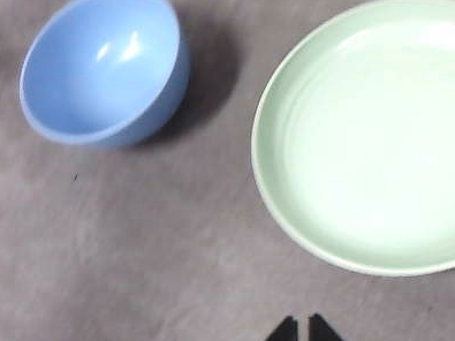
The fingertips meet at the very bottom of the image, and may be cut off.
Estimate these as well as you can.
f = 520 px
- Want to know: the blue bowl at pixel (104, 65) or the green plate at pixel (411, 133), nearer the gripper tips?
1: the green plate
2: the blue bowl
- 1
